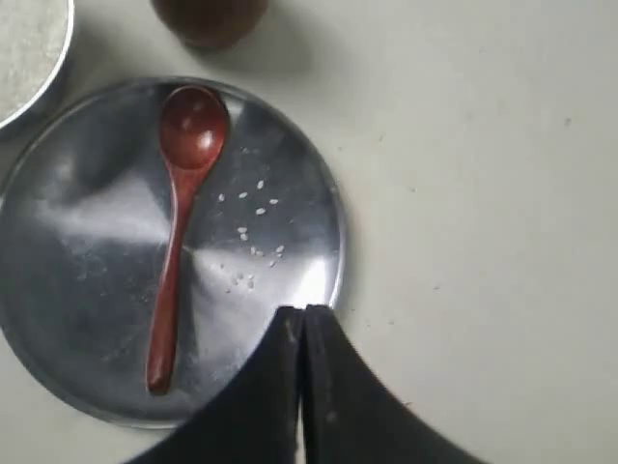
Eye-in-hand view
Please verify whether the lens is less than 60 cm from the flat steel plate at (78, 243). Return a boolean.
True

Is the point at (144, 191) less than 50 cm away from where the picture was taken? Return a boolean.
True

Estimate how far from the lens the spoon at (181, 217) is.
~28.4 cm.

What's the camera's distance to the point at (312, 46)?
~32.3 cm.

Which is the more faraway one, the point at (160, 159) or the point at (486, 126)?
The point at (486, 126).

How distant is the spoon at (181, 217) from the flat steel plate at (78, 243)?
~5.8 cm.

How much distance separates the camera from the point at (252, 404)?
~7.4 cm.

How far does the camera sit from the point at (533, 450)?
~32.7 cm.

